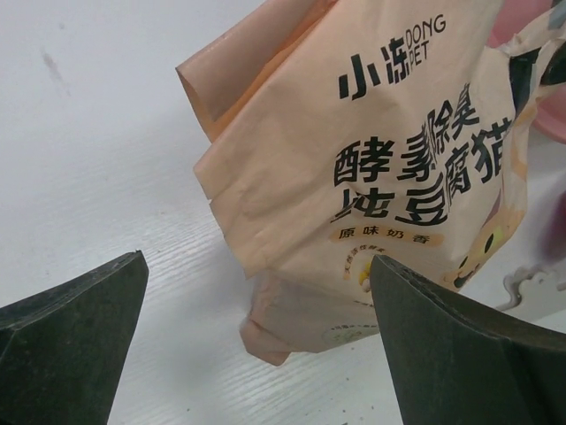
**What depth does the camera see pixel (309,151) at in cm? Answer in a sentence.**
Relative to the camera, pixel (309,151) sits at a depth of 13 centimeters.

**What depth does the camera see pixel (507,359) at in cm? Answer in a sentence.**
Relative to the camera, pixel (507,359) sits at a depth of 6 centimeters.

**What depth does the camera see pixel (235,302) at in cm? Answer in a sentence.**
Relative to the camera, pixel (235,302) sits at a depth of 31 centimeters.

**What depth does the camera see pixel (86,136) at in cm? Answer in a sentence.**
Relative to the camera, pixel (86,136) sits at a depth of 31 centimeters.

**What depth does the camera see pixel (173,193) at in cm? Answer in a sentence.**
Relative to the camera, pixel (173,193) sits at a depth of 32 centimeters.

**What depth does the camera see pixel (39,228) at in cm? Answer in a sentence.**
Relative to the camera, pixel (39,228) sits at a depth of 29 centimeters.

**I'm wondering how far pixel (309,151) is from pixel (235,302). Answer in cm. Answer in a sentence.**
The distance separating pixel (235,302) and pixel (309,151) is roughly 21 centimeters.

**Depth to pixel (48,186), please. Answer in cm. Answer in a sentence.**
Pixel (48,186) has a depth from the camera of 30 centimeters.

